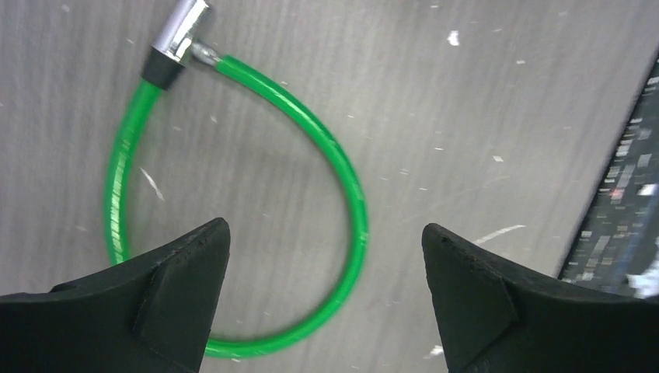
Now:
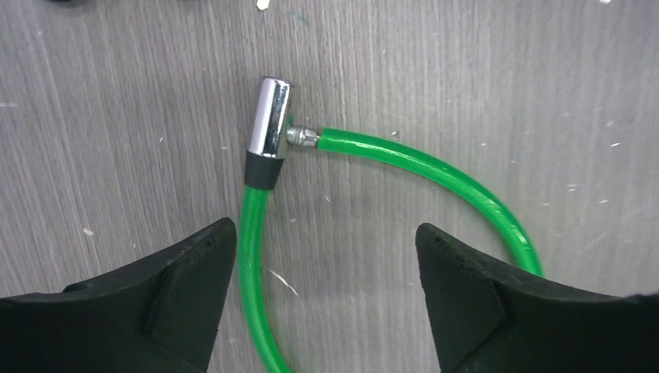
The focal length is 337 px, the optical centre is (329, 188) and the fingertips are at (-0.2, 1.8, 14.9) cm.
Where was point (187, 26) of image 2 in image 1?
out of view
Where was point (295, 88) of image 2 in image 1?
[212, 13]
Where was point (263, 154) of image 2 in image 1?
[166, 53]
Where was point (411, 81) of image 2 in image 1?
[308, 47]
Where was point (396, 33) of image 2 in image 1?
[307, 4]
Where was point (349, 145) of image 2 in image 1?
[246, 77]
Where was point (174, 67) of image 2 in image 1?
out of view
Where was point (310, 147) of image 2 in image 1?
[210, 67]
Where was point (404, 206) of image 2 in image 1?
[277, 146]
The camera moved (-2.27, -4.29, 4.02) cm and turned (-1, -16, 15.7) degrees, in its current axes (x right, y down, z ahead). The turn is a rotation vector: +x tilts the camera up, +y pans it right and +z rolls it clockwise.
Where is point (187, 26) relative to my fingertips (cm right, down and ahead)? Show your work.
In image 1: out of view, so can't triangulate
Depth by eye ≈ 17.5 cm
Right of the camera = (x − centre x) × depth ÷ focal length = (187 − 329) × 17.5 ÷ 337 = -7.4 cm
Down from the camera = (y − centre y) × depth ÷ focal length = (26 − 188) × 17.5 ÷ 337 = -8.4 cm
Offset = (right, down, depth) − fingertips = (-7.4, -8.4, 17.5) − (-0.2, 1.8, 14.9) = (-7.2, -10.2, 2.6) cm
Between the fingers? no
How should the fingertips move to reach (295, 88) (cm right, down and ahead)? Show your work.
In image 1: (212, 13)
Lens distortion: small
Corrected for the turn = (212, 13) rotated by (1, 16, -15.7) degrees = (269, 42)
Parallax in y = 42 − 88 = -46 px
Pixels from centre = 42 − 188 = -146 px
Depth = (focal length × move down − pixels from centre × move ahead) ÷ parallax = (337 × (-4.29) − (-146) × 4.02) ÷ (-46) = (-1445.73 − (-586.92)) ÷ (-46) = -858.81 ÷ (-46) = 18.7 cm
Right of the camera = (x − centre x) × depth ÷ focal length = (295 − 329) × 18.7 ÷ 337 = -1.9 cm
Down from the camera = (y − centre y) × depth ÷ focal length = (88 − 188) × 18.7 ÷ 337 = -5.5 cm
Offset = (right, down, depth) − fingertips = (-1.9, -5.5, 18.7) − (-0.2, 1.8, 14.9) = (-1.7, -7.3, 3.8) cm
Between the fingers? no
